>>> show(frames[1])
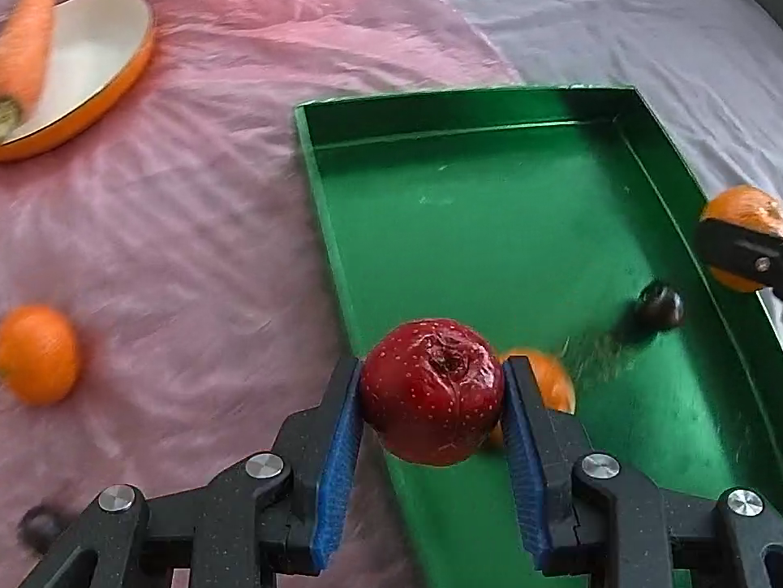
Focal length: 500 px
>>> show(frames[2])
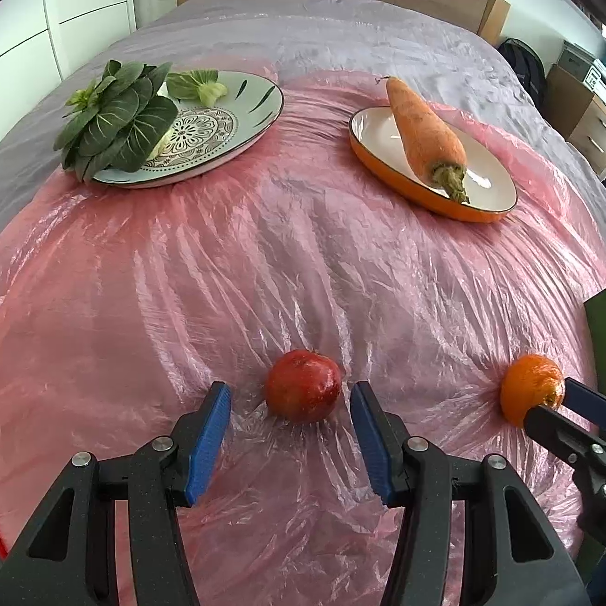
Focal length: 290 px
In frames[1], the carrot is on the left.
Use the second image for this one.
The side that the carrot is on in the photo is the right.
